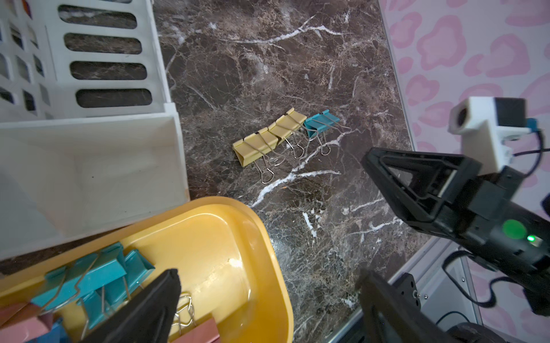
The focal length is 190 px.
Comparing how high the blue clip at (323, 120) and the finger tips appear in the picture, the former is higher.
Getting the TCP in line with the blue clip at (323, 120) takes 81 mm right and 23 mm up.
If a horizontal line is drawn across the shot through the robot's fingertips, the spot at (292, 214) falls above it.
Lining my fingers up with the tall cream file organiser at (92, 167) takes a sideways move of 155 mm left.
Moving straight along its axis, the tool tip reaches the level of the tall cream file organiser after 90 mm.
